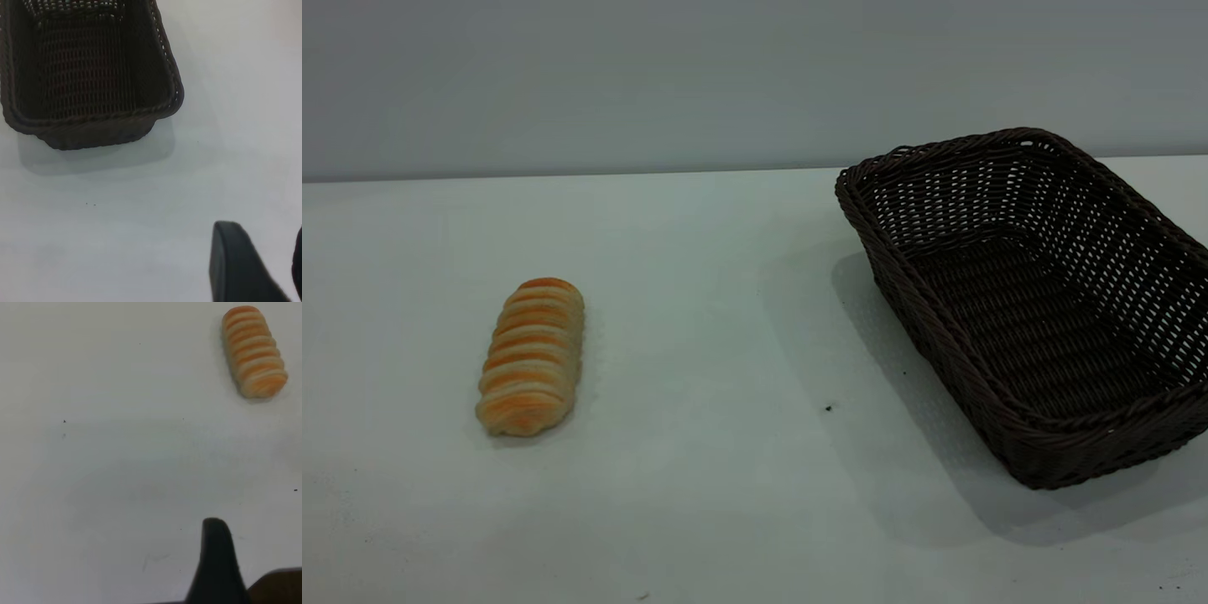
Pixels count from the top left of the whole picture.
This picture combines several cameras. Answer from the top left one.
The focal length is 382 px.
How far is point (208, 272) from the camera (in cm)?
42.5
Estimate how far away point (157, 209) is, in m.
0.460
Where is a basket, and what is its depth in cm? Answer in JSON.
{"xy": [87, 69], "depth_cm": 54.9}
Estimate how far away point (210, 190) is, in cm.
47.6
